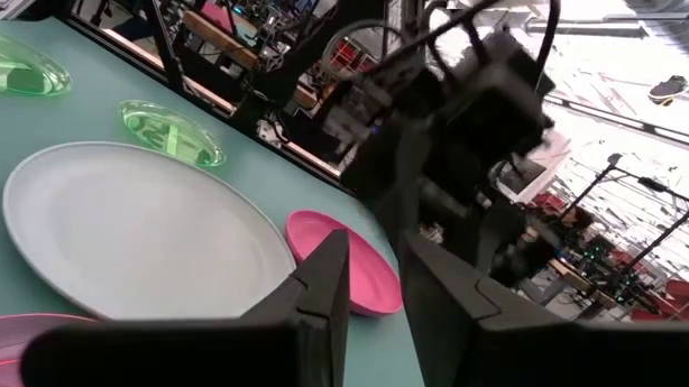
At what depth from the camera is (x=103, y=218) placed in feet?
1.022

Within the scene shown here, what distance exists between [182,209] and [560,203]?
14.236 feet

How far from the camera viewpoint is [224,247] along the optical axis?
38.4cm

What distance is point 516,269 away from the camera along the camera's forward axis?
0.248 m

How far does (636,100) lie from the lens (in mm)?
3965

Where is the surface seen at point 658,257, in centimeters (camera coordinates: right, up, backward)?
(290.4, -59.3, -339.6)

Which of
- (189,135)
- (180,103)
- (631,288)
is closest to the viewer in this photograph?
(189,135)

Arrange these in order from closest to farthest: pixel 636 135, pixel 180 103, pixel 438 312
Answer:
1. pixel 438 312
2. pixel 180 103
3. pixel 636 135

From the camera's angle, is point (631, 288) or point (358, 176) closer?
point (358, 176)

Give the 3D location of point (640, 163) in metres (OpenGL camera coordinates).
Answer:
(3.157, 0.323, -3.911)

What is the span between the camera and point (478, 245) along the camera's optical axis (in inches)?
8.96

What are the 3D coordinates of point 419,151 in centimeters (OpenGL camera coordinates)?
(4.6, 2.5, -22.5)

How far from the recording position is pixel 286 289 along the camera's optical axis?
70mm

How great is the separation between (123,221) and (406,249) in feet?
1.038

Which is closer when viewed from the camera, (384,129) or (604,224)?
(384,129)

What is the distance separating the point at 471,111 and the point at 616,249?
419.4 centimetres

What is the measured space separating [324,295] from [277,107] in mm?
709

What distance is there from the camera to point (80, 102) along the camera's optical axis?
0.455 m

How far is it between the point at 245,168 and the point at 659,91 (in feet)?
15.766

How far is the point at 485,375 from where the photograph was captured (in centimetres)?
5.7

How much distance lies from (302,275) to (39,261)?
25.5 cm

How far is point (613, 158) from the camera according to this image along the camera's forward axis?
398.5cm

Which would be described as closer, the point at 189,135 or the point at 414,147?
the point at 414,147
